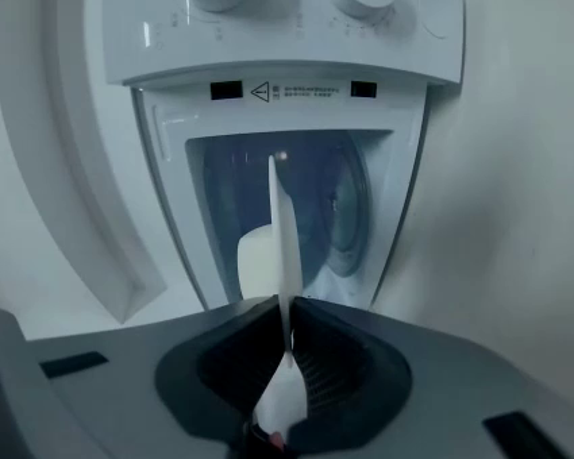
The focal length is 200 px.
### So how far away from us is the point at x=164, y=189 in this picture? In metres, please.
0.149 metres

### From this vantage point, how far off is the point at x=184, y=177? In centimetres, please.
14.6 centimetres

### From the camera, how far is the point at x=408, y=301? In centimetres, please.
23.9 centimetres

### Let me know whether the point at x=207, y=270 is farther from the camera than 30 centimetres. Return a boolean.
false

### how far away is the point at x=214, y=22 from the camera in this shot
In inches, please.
2.6 inches

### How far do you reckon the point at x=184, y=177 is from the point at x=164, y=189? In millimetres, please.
21 millimetres

